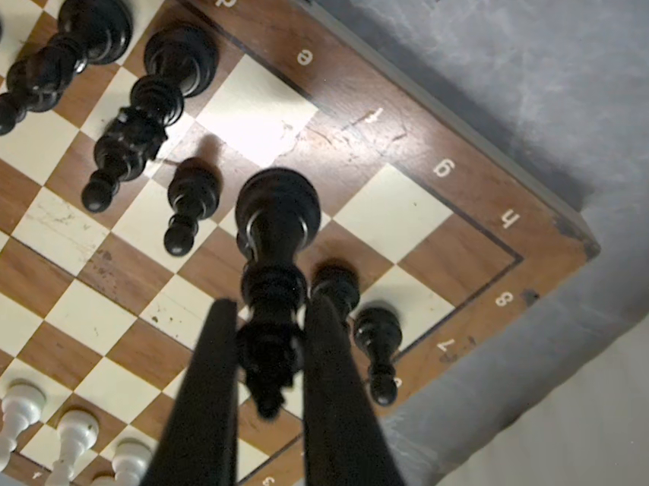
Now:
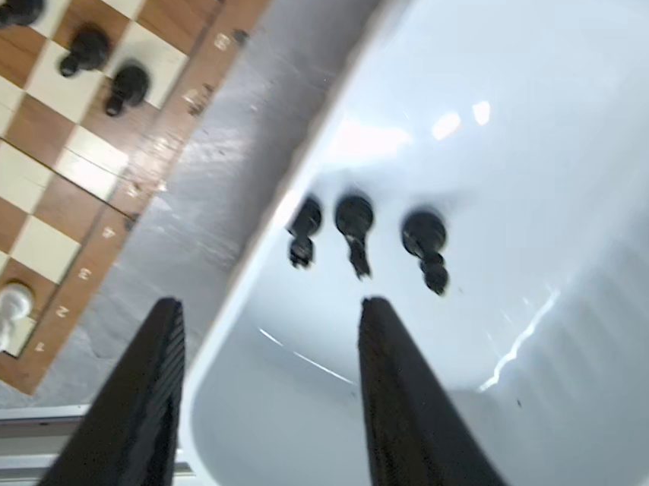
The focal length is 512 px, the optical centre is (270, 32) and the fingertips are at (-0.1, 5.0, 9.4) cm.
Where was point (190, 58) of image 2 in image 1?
[457, 309]
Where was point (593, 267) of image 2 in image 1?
out of view
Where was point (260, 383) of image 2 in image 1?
out of view
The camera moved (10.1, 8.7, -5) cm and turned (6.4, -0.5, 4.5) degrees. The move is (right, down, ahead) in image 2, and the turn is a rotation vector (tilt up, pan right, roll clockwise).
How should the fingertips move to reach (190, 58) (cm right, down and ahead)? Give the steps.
Match in image 1: (457, 309)
Lens distortion: small
Without the rotation = (457, 309) rotated by (-6.4, 0.5, -4.5) degrees = (500, 372)
Disparity in y = 372 − 58 = 314 px
Pixels from centre = 372 − 32 = 340 px
Depth = (focal length × move down − pixels from centre × move ahead) ÷ disparity = (512 × 8.7 − 340 × (-5)) ÷ 314 = (4454.4 − (-1700)) ÷ 314 = 6154.4 ÷ 314 = 19.6 cm
Right of the camera = (x − centre x) × depth ÷ focal length = (190 − 270) × 19.6 ÷ 512 = -3.1 cm
Down from the camera = (y − centre y) × depth ÷ focal length = (58 − 32) × 19.6 ÷ 512 = 1.0 cm
From the fingertips = (right, down, depth) − fingertips = (-3.1, 1.0, 19.6) − (-0.1, 5.0, 9.4) = (-3.0, -4.0, 10.2) cm
Between the fingers? no
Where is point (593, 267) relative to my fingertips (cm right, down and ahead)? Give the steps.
Match in image 1: out of view, so can't triangulate
Depth by eye ≈ 22.7 cm
Right of the camera ≈ 14.4 cm
Down from the camera ≈ 9.8 cm
From the fingertips = (right, down, depth) − fingertips = (14.4, 9.8, 22.7) − (-0.1, 5.0, 9.4) = (14.5, 4.8, 13.3) cm
Between the fingers? no
